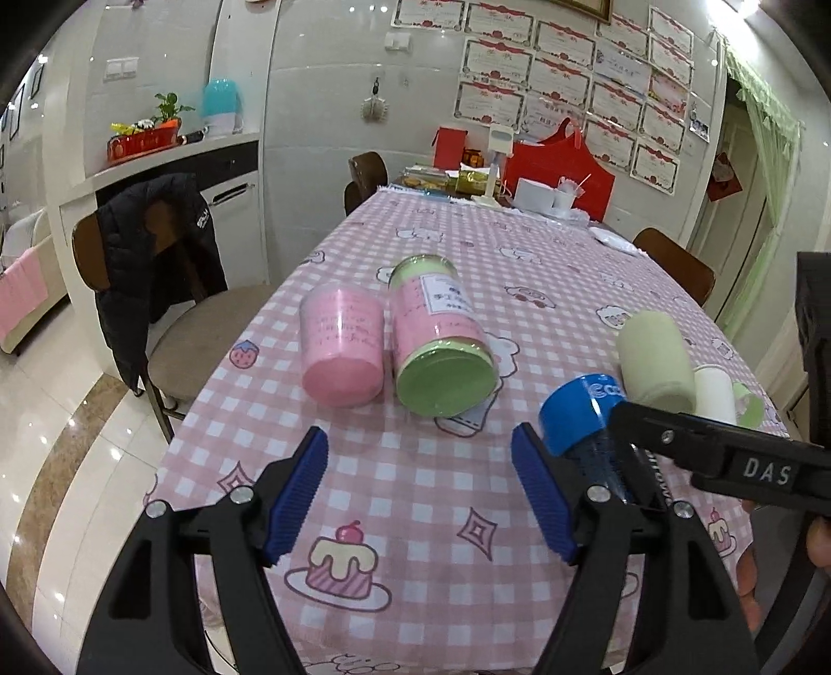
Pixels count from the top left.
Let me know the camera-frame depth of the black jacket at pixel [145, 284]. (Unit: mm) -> 578 mm.
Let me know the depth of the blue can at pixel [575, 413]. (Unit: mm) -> 175 mm.
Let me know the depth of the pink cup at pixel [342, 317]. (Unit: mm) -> 207 mm.
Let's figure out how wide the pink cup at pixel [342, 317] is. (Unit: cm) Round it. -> 5 cm.
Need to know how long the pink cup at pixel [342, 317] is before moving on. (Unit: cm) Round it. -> 9 cm.
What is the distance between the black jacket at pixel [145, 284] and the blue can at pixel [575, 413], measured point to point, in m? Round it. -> 0.90 m.
